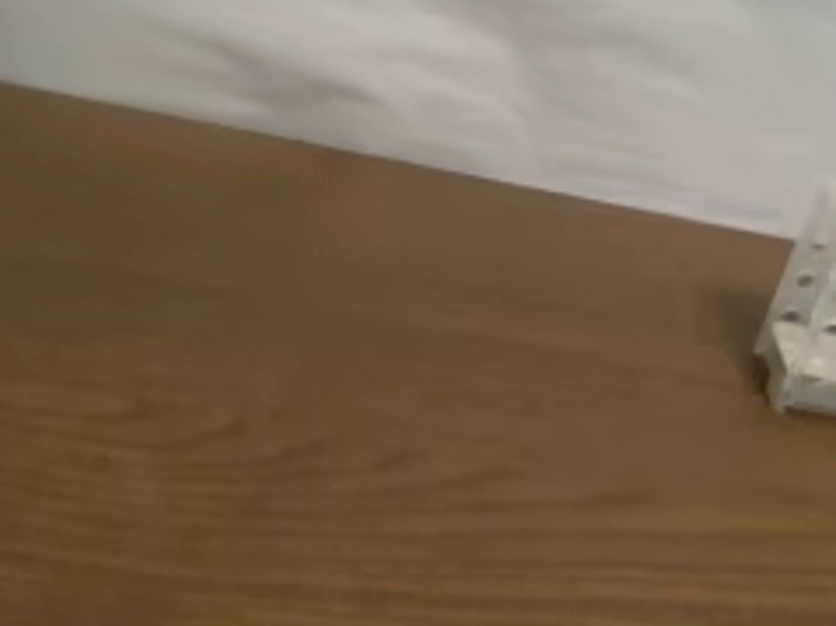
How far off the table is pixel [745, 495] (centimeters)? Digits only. 0.0
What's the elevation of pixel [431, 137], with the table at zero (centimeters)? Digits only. 1.6
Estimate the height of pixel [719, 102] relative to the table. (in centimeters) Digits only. 6.9
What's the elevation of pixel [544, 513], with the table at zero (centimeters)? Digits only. 0.0
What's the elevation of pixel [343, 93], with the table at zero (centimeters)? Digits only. 3.0
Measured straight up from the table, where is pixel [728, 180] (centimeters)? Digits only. 2.6
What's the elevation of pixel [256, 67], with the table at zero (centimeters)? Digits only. 3.5
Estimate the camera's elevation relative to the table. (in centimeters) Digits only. 25.2
